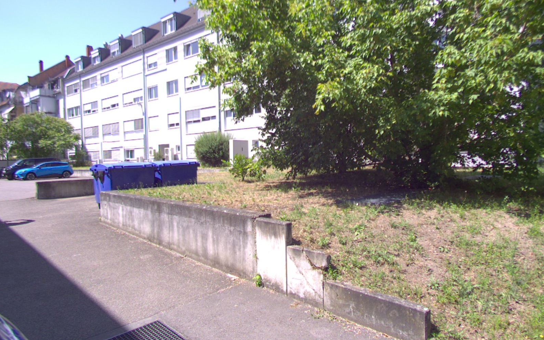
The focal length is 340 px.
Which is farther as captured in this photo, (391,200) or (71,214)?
(71,214)

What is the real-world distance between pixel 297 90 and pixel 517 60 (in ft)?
16.7

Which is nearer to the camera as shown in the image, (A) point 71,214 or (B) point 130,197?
(B) point 130,197

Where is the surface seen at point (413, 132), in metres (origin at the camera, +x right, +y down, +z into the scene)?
(2.27, -0.58, 5.37)

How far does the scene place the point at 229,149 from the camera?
2266 centimetres

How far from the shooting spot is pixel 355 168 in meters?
6.42

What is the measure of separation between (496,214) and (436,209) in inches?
27.4

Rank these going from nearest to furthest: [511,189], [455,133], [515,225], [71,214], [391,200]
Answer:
[515,225] < [391,200] < [511,189] < [455,133] < [71,214]

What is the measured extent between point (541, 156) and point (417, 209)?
2276 millimetres

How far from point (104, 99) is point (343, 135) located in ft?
140

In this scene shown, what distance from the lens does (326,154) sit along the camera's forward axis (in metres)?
7.12

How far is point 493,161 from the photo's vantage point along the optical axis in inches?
222

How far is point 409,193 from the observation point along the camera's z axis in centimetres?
564

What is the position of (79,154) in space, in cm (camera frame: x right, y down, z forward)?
(-2395, -187, 4316)

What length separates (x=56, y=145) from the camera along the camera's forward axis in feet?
137

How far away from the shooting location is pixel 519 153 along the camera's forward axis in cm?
577

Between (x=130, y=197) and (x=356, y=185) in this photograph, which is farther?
(x=356, y=185)

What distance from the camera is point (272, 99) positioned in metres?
6.95

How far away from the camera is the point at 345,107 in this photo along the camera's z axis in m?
5.28

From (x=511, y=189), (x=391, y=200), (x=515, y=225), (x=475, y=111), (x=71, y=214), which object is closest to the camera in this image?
(x=515, y=225)

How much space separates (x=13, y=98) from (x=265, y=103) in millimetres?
67682

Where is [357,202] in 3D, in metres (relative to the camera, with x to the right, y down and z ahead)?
(1.25, 0.47, 4.97)

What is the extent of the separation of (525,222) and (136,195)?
20.4 feet
